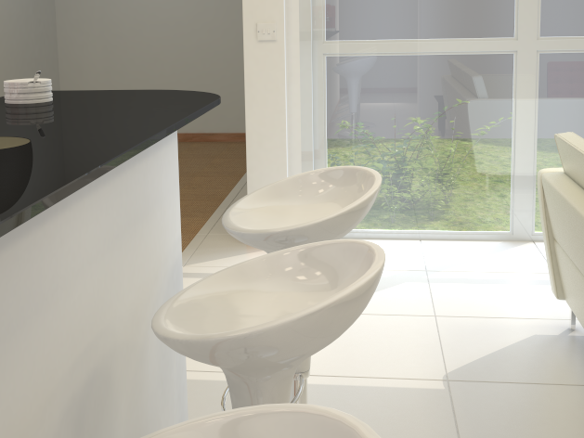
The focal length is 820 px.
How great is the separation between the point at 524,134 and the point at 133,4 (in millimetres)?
5534

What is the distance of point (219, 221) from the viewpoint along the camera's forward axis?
586 cm

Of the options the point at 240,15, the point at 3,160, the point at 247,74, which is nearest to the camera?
the point at 3,160

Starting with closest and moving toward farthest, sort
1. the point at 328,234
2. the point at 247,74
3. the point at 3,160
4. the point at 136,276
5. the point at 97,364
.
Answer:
the point at 3,160 < the point at 97,364 < the point at 136,276 < the point at 328,234 < the point at 247,74

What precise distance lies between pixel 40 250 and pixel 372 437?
74 cm

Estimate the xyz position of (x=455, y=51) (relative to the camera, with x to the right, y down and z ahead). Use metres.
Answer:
(1.01, -1.03, 5.01)

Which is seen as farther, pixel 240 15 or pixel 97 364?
pixel 240 15

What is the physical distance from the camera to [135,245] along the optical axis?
1.95m

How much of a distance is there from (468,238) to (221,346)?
4.11 m

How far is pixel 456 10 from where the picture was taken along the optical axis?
4.96 meters

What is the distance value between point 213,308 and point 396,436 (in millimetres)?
1530

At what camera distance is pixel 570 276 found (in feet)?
11.3

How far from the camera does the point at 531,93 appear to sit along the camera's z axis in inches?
198

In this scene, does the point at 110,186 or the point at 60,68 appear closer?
the point at 110,186

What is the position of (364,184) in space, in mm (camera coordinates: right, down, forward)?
(204, -99, 2325)

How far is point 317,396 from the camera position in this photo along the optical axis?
3240 millimetres

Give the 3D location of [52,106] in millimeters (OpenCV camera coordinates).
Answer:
(-678, -318, 2287)

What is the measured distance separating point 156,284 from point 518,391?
1724 millimetres

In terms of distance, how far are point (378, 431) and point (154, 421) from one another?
1067 mm

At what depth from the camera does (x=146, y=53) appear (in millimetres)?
9277

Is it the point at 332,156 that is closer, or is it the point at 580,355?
the point at 580,355

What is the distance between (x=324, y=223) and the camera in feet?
6.81

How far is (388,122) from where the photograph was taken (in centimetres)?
518
